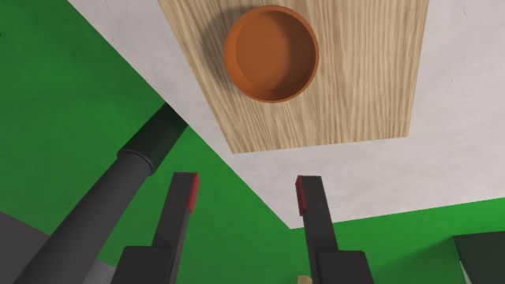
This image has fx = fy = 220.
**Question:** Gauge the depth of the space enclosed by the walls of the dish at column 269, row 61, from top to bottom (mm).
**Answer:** 24

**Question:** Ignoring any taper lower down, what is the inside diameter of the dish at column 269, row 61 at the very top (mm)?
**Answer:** 111

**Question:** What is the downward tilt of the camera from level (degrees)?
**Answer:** 48

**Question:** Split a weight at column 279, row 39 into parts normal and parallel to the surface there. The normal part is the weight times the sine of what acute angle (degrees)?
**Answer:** 90

